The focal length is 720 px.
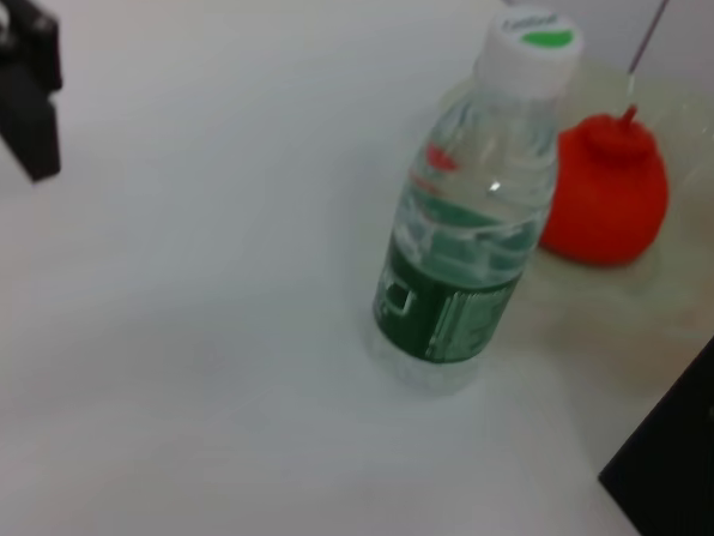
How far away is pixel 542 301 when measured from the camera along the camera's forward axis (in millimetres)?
403

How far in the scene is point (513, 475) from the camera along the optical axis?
1.083ft

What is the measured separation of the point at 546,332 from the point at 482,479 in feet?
0.323

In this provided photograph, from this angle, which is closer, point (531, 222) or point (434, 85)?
point (531, 222)

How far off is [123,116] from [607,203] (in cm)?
29.5

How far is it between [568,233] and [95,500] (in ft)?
0.897

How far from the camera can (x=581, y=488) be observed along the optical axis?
33.1 cm

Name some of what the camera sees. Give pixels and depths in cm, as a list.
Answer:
- pen holder (693, 467): 28.1 cm
- bottle (478, 212): 27.0 cm

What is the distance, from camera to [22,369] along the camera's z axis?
1.083ft

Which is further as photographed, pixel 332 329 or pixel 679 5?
pixel 679 5

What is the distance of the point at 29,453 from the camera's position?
0.305 metres

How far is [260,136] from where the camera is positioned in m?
0.466

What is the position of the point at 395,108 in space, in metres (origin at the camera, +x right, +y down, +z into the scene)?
(0.027, -0.112, 0.508)

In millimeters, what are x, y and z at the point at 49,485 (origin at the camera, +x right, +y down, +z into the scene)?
(-124, 88, 297)

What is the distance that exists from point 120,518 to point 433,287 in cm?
15.5

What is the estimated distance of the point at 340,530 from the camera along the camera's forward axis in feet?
0.989

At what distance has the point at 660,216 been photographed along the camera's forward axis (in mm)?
412

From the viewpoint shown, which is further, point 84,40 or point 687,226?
point 84,40
